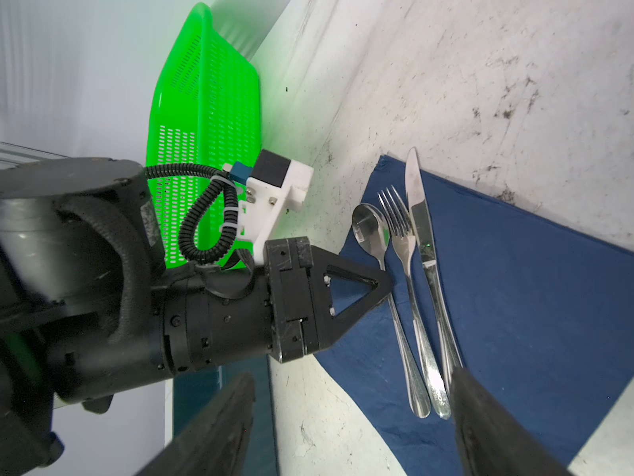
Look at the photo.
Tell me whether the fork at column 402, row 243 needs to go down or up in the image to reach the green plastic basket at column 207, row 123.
up

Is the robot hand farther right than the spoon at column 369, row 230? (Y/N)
N

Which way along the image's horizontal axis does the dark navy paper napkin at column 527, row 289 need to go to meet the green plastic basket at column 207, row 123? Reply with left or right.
left

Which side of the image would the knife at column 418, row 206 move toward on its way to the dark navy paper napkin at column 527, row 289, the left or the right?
right

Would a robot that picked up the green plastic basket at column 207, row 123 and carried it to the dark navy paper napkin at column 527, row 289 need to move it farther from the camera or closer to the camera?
closer

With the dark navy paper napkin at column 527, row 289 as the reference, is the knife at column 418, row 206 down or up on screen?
up

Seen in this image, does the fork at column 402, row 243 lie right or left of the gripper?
right

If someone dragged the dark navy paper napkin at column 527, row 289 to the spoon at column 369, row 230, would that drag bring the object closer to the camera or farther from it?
farther

